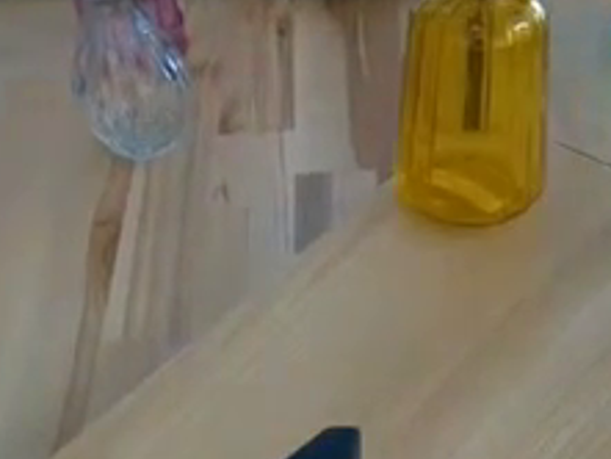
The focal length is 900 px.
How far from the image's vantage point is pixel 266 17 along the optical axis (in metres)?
0.622

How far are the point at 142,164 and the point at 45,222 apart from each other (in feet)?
0.204

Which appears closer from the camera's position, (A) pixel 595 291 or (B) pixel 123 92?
(A) pixel 595 291

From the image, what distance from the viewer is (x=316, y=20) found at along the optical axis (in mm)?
615

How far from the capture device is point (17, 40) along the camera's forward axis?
62.3 cm

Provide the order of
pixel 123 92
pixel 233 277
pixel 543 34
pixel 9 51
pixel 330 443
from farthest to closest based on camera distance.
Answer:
1. pixel 9 51
2. pixel 123 92
3. pixel 233 277
4. pixel 543 34
5. pixel 330 443

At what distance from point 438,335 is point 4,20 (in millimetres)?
429

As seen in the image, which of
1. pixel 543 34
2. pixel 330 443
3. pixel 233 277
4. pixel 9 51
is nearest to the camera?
pixel 330 443

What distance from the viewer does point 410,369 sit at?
33.4 centimetres

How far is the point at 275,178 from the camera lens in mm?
495

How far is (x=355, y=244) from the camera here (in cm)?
38.6

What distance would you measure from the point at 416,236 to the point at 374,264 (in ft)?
0.078

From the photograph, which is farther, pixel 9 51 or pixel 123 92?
pixel 9 51

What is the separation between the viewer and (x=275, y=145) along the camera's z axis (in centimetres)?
51.8

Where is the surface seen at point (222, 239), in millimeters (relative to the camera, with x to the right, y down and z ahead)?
(-40, 6, 462)

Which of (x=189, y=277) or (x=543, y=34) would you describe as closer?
(x=543, y=34)

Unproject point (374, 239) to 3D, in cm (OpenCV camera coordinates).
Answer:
(3.1, 0.5, 38.6)

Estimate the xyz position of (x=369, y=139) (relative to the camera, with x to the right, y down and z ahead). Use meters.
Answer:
(0.038, -0.050, 0.514)

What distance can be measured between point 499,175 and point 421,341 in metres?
0.079

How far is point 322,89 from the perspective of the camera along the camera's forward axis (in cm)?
55.6

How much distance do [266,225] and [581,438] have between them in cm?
21.5

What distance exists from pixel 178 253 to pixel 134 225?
0.110 ft

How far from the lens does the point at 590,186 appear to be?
1.317 ft
